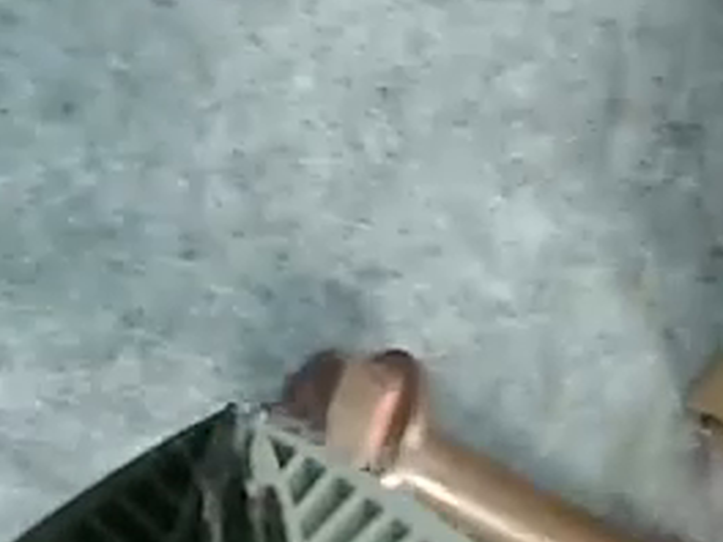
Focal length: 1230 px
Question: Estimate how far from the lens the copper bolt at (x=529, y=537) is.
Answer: 151 millimeters, roughly.

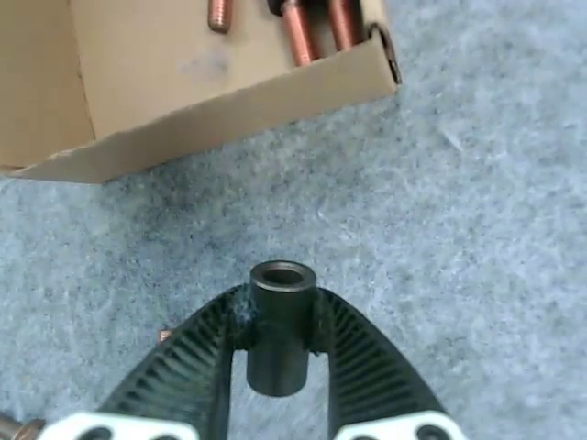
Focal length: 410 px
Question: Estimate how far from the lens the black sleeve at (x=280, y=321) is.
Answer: 110 millimeters, roughly.

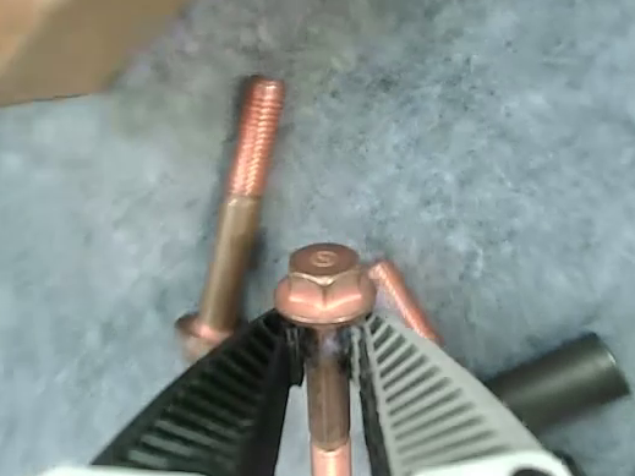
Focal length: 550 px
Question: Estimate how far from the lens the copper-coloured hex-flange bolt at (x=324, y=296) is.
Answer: 112 millimeters, roughly.

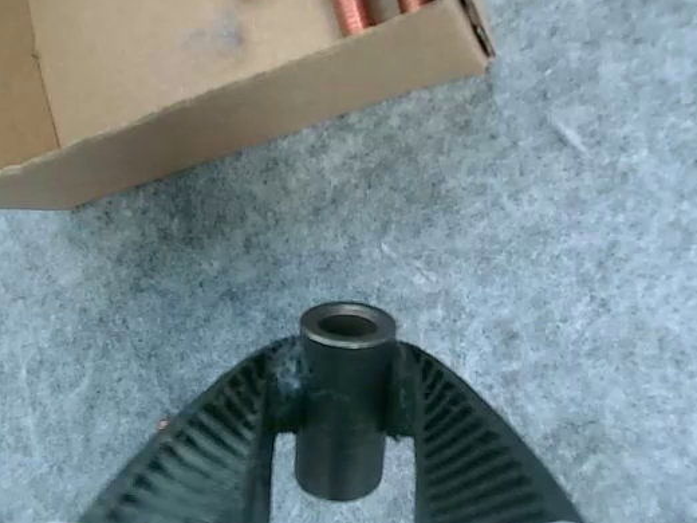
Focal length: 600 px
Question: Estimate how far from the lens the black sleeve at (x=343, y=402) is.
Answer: 112 millimeters, roughly.

